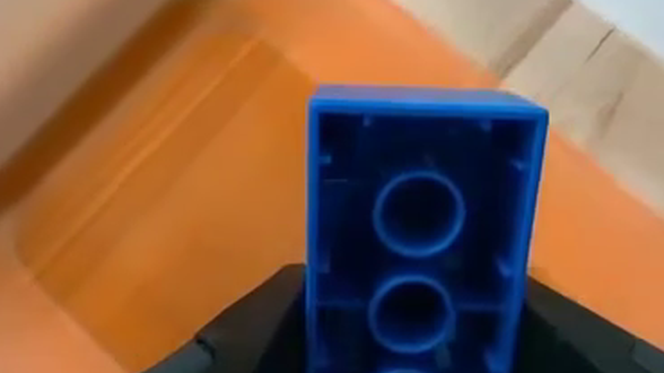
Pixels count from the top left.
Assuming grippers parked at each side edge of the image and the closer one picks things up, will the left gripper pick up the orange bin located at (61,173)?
yes
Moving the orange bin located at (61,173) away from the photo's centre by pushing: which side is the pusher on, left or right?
right
